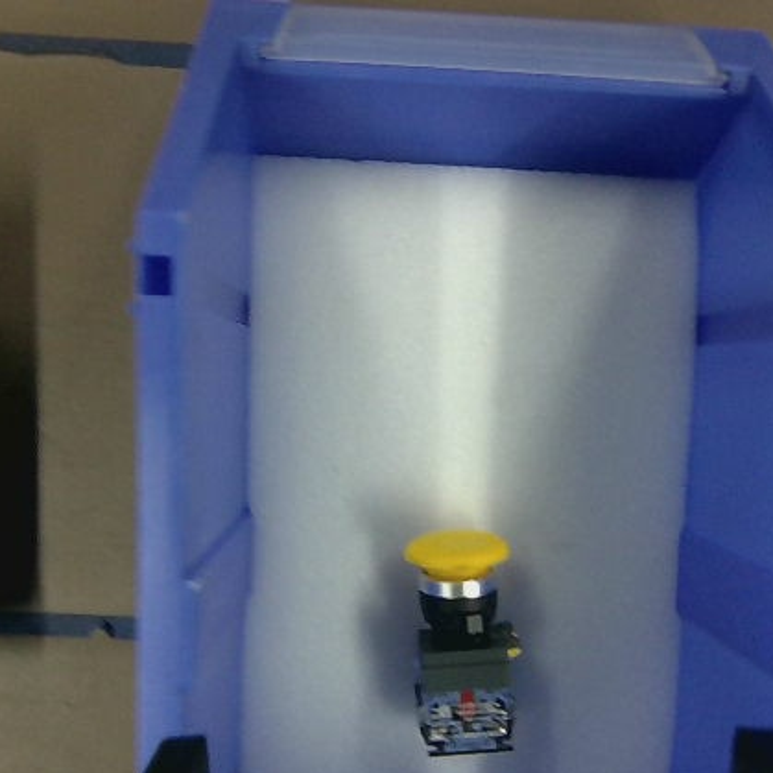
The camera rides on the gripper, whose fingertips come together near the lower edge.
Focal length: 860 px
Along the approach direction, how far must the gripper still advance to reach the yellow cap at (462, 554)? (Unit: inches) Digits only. 6.5
